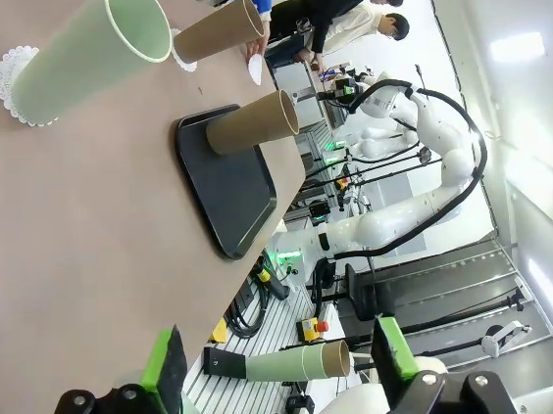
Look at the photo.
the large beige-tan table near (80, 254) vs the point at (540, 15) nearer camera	The large beige-tan table near (80, 254)
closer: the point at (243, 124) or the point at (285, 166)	The point at (243, 124)
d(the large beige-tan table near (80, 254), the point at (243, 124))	36.7 centimetres
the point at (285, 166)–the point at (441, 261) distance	353.1 centimetres
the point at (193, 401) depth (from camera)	61.4 centimetres
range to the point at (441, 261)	390.5 centimetres
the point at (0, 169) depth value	25.4 centimetres
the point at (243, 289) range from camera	90.1 centimetres
